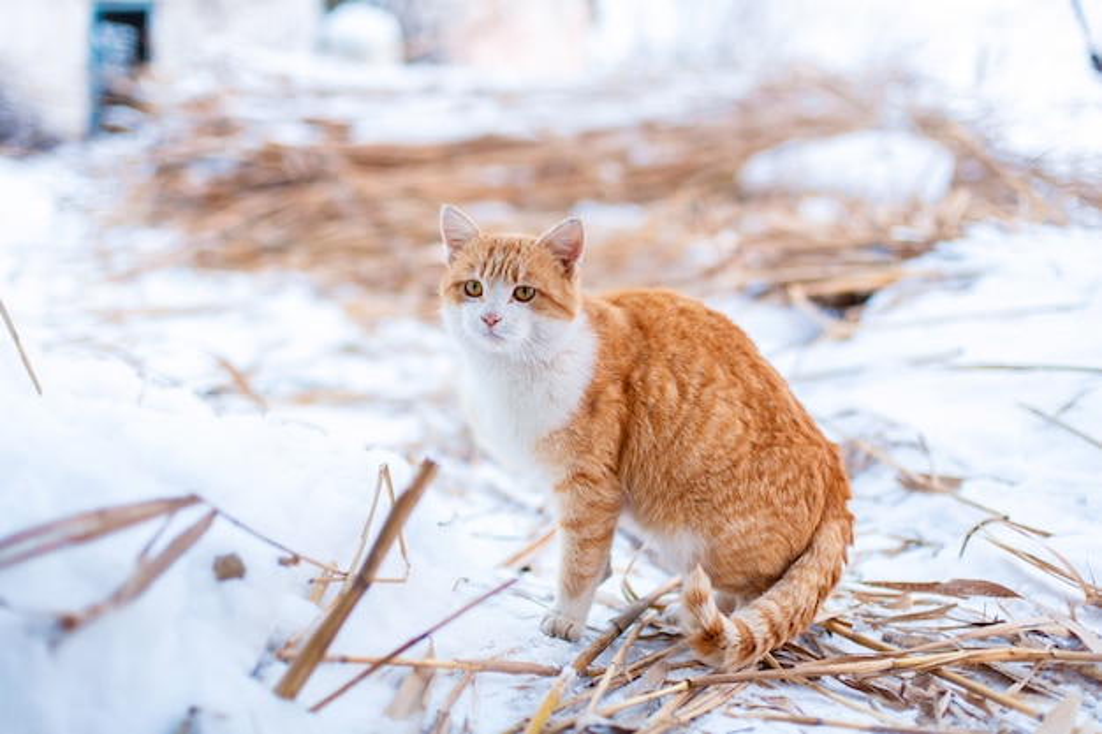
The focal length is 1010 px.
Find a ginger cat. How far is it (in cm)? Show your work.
Position in the image: (648, 439)
Endpoints: (440, 210), (814, 615)
Size in the image = √((814 − 440)² + (615 − 210)²) = 551 px
Real size ≈ 39.0 cm
Distance = focal length × real size / size in the image = 1010 × 39.0 / 551 = 71.5 cm
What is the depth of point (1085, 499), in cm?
77.0
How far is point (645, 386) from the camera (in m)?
0.729
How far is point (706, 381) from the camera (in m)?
0.717
